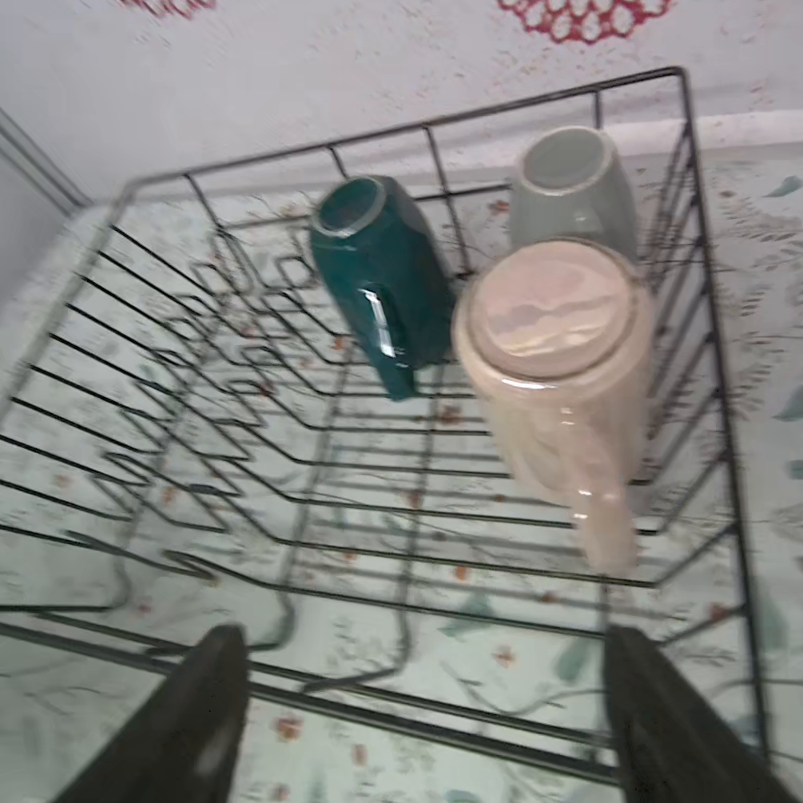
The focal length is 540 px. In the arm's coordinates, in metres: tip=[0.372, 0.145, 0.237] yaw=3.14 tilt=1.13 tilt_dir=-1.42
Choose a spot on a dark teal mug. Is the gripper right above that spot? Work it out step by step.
Dark teal mug: pixel (371, 236)
Going straight down, the gripper lands at: (572, 744)
Gap right in the image ≈ -0.064 m
Gap up in the image ≈ 0.222 m
Image right, in the arm's axes = (cos(yaw), sin(yaw)) = (cos(3.14), sin(3.14)) = (-1.000, 0.002)
Image up, in the arm's axes = (-sin(yaw), cos(yaw)) = (-0.002, -1.000)
Move = gap right × image right + gap up × image up = -0.064 × (-1.000, 0.002) + 0.222 × (-0.002, -1.000) = (0.064, -0.222) m
Goal = tip + move = (0.372, 0.145) + (0.064, -0.222) = (0.436, -0.077) m
Distance to move = √(0.064² + (-0.222)²) = 0.231 m
Lined up (within 0.02 m)? 0.231 ≥ 0.02, so no
